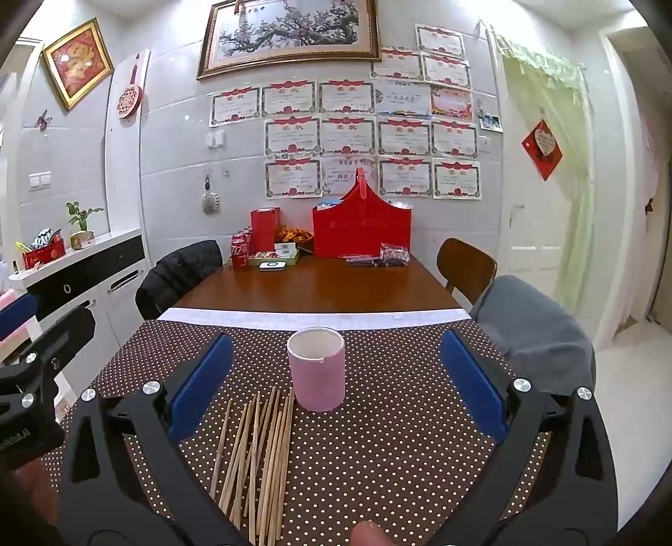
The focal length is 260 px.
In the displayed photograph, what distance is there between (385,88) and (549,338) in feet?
3.980

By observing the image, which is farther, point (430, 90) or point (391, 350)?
point (430, 90)

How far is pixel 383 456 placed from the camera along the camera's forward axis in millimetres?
258

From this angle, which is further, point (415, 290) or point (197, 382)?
point (415, 290)

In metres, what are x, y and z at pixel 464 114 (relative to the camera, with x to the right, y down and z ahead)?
(0.654, -0.748, 1.070)

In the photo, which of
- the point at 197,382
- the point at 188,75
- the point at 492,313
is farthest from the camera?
the point at 188,75

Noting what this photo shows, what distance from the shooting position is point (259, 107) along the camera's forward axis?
107.7 centimetres

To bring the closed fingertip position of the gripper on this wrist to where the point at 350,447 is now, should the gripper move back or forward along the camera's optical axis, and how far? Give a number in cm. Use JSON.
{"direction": "forward", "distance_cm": 15.1}

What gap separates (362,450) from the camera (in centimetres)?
27.1

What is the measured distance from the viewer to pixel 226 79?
101.7 centimetres

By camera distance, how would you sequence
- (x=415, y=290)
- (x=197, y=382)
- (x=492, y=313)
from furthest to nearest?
(x=415, y=290), (x=492, y=313), (x=197, y=382)

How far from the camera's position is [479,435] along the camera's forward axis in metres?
0.262

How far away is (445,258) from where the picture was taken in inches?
42.94

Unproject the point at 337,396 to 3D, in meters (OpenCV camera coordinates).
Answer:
(-0.001, 0.203, 0.345)

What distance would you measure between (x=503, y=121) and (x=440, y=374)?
1.385 meters

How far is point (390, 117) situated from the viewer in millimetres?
1095

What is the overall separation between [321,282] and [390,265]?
30.0 cm

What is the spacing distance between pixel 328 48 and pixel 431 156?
765 mm

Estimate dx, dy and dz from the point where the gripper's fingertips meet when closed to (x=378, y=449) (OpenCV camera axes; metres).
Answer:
(0.053, 0.214, 0.141)

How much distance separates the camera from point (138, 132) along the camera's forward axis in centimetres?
106.0

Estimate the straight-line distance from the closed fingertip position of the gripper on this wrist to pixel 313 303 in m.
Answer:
0.578

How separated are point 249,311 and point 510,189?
4.691ft

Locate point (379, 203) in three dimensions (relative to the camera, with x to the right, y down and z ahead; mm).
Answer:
(167, -224, 1012)

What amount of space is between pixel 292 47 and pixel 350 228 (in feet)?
3.223

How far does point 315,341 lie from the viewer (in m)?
0.377

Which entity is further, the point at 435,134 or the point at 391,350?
the point at 435,134

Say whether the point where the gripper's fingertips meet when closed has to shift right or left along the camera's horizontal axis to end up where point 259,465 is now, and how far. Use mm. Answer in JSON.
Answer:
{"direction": "left", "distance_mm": 101}
